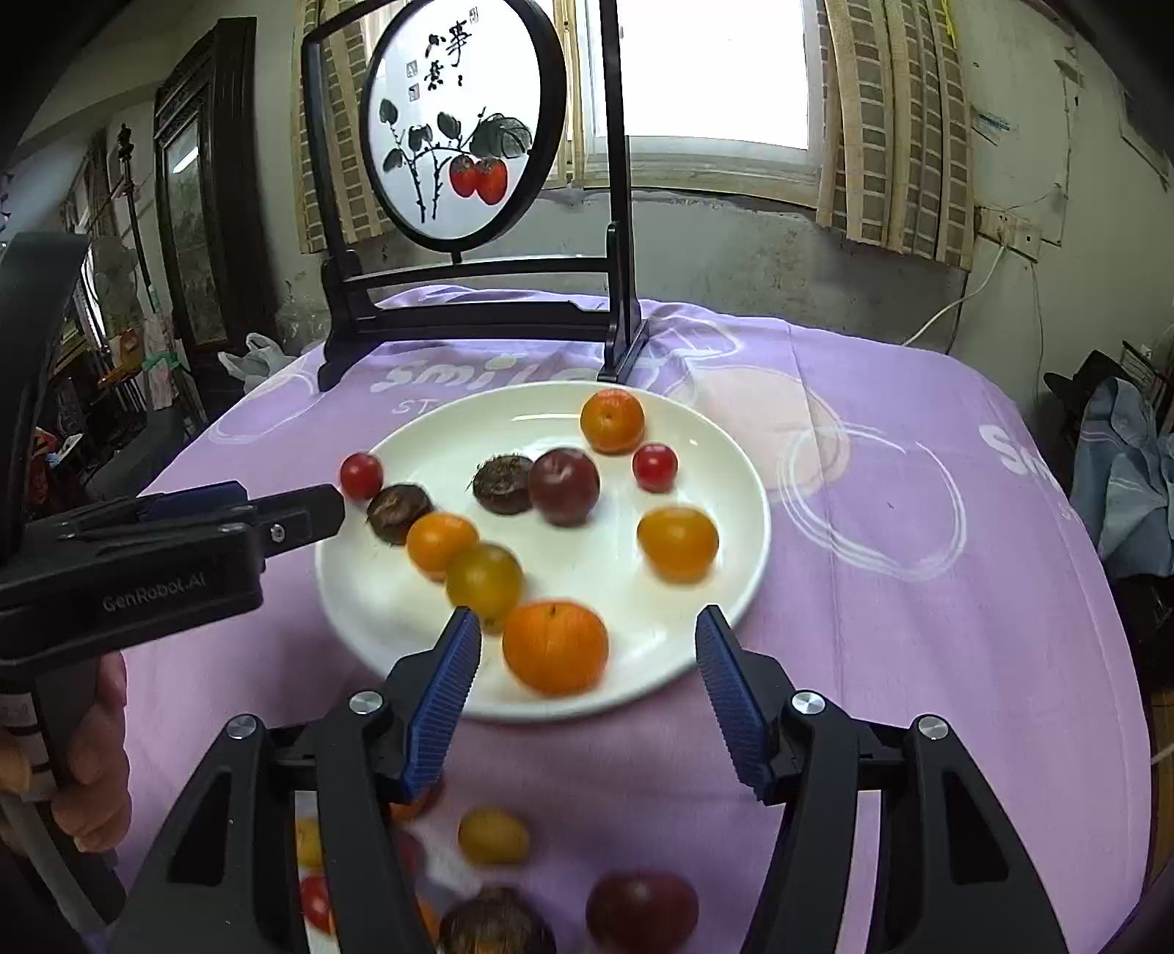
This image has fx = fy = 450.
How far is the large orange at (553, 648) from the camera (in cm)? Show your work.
True size ≈ 4.4 cm
Endpoints: (502, 651), (609, 645)
Apparent size = √((609 - 502)² + (651 - 645)²) = 107 px
Distance from the camera = focal length · true size / apparent size = 450 · 4.4 / 107 = 18.5 cm
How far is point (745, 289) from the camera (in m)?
0.899
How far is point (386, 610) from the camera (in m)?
0.220
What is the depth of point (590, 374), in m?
0.407
